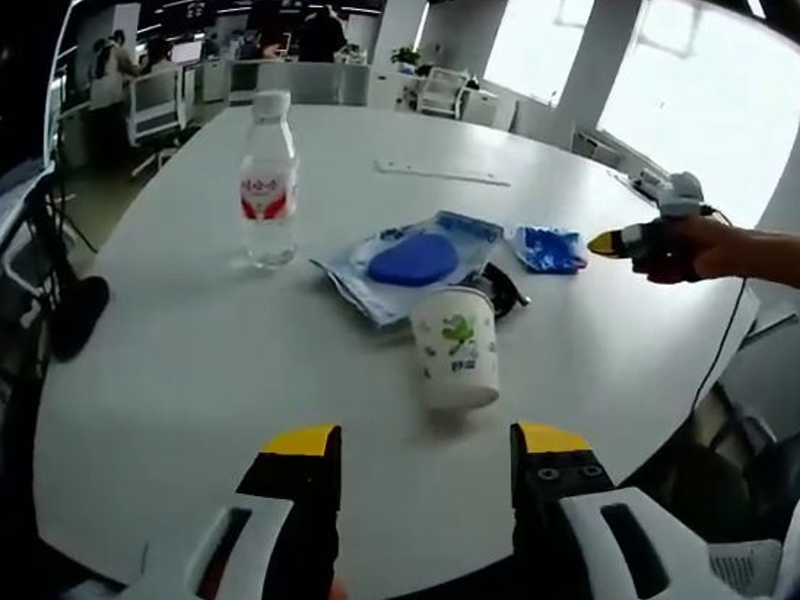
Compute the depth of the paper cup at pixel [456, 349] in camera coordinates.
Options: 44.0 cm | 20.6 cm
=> 20.6 cm
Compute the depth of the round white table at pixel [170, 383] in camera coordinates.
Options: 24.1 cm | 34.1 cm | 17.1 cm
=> 17.1 cm
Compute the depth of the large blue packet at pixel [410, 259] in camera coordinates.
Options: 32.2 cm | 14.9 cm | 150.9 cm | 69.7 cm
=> 32.2 cm
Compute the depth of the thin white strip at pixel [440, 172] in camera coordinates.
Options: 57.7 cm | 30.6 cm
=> 57.7 cm
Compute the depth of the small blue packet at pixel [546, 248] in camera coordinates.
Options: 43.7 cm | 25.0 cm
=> 43.7 cm
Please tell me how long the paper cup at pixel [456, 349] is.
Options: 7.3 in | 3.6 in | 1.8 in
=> 3.6 in
